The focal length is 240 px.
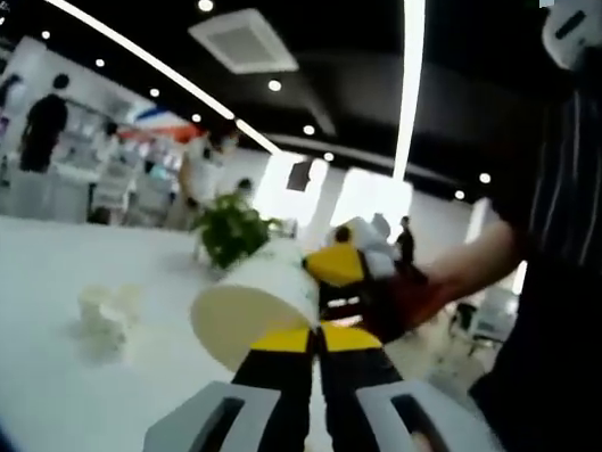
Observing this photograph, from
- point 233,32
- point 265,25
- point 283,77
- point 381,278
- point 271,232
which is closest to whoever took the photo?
point 381,278

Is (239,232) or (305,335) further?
(239,232)

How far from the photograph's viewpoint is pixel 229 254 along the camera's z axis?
828 millimetres

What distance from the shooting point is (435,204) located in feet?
16.534

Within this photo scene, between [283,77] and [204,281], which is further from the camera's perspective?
[283,77]

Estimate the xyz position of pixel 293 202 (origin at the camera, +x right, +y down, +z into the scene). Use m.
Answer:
(-0.196, -0.592, 6.008)

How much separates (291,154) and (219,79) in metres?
2.997

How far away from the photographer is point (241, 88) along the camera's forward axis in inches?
148.08

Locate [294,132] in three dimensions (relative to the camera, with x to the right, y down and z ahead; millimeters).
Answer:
(-164, -2121, 5242)

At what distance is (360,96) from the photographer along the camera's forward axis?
2997mm

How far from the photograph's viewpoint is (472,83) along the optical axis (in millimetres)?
1763

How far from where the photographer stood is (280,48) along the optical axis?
5.984ft

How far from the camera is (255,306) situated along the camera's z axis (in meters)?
0.111

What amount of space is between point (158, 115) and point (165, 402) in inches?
230.92

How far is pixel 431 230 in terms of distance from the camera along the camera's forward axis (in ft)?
16.311

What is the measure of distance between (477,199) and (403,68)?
396.8 centimetres

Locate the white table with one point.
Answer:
[23, 340]

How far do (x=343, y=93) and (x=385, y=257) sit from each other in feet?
11.447
